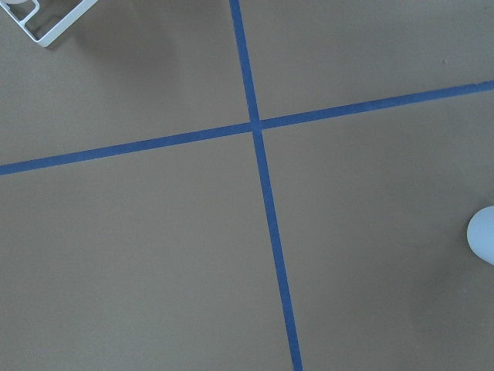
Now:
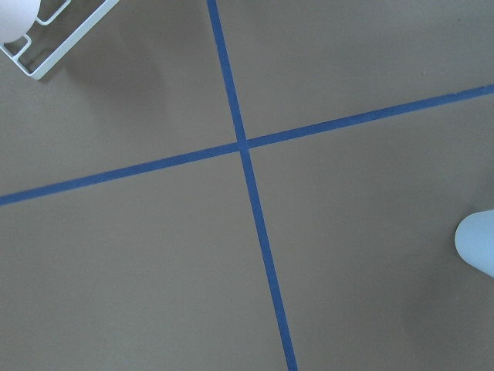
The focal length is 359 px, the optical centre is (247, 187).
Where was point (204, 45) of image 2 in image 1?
[220, 19]
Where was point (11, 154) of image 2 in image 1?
[14, 123]
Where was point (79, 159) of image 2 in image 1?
[85, 132]
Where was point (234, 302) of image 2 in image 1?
[239, 286]
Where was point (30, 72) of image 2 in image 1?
[37, 38]
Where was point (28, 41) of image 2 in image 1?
[36, 6]
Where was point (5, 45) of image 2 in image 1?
[11, 8]
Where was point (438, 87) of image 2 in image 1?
[459, 76]
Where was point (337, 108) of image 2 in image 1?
[355, 92]
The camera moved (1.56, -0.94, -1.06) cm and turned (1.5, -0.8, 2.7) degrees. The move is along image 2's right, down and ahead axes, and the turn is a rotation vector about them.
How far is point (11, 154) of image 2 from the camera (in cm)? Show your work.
Same point in image 1: (14, 123)
Lens distortion: small
With the camera's turn undone = (14, 123) rotated by (-1.5, 0.8, -2.7) degrees = (19, 144)
Disparity in y = 144 − 154 = -10 px
Pixels from centre = 144 − 187 = -43 px
Depth = (focal length × move down − pixels from centre × move ahead) ÷ disparity = (359 × (-0.94) − (-43) × (-1.06)) ÷ (-10) = (-337.46 − 45.58) ÷ (-10) = -383.04 ÷ (-10) = 38.3 cm
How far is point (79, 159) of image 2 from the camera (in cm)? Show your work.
Same point in image 1: (85, 132)
Lens distortion: small
With the camera's turn undone = (85, 132) rotated by (-1.5, 0.8, -2.7) degrees = (89, 149)
Disparity in x = 89 − 79 = 10 px
Pixels from centre = 89 − 247 = -158 px
Depth = (focal length × move right − pixels from centre × move ahead) ÷ disparity = (359 × 1.56 − (-158) × (-1.06)) ÷ 10 = (560.04 − 167.48) ÷ 10 = 392.56 ÷ 10 = 39.3 cm
